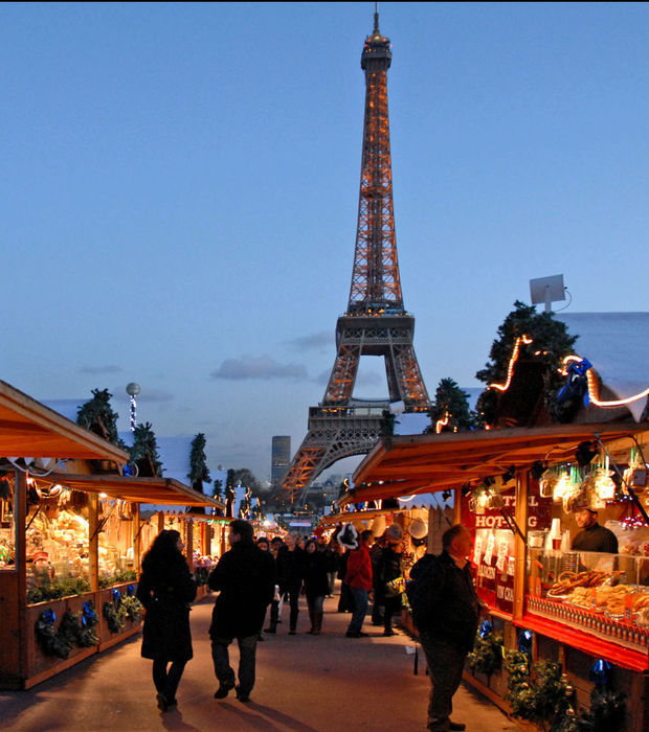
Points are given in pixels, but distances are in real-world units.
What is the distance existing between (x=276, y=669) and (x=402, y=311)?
5161 cm

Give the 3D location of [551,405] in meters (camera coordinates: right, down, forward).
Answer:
(2.04, 0.35, 8.07)

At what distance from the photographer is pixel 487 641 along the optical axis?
7.75 metres

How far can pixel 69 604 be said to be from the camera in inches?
362

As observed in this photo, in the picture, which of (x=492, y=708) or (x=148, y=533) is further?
(x=148, y=533)

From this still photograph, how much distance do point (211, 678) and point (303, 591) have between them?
15.9m

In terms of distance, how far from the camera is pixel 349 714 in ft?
23.0

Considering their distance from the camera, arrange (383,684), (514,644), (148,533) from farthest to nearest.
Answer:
(148,533) → (383,684) → (514,644)

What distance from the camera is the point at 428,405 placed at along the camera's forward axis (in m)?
54.4

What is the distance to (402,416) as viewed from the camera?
26.6 m

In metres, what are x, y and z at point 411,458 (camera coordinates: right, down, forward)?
(0.67, 0.71, 6.86)

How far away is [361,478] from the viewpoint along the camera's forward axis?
845 centimetres

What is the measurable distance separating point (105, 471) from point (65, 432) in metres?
9.31

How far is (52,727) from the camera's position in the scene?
634cm

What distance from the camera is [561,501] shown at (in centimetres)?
902

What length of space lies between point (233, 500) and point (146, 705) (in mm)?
30767

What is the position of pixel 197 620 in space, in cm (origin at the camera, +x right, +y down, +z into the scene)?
(-210, 421, 1480)

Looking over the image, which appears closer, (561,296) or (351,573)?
(561,296)

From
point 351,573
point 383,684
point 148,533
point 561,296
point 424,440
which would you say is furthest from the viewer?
point 148,533

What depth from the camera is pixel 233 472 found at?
138ft

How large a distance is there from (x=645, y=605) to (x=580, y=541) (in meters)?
2.02

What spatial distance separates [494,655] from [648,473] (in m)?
2.19
